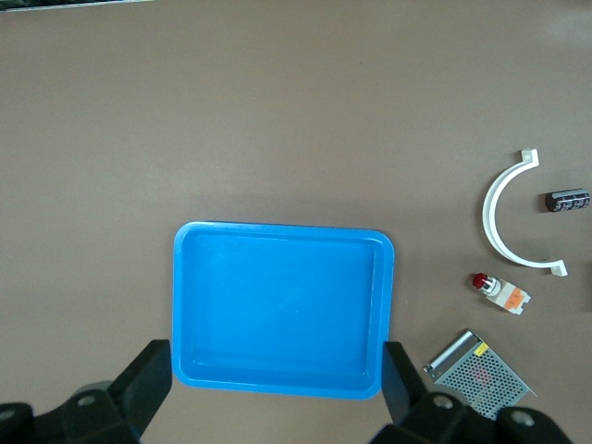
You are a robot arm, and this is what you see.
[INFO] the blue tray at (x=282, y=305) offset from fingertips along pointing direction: 40.4 centimeters
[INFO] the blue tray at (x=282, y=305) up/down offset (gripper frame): 10.2 centimeters down
